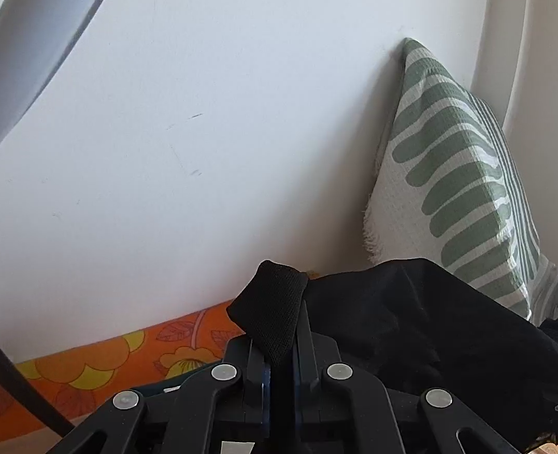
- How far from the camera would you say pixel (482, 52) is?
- Around 0.71 metres.
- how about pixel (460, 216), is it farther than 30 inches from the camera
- No.
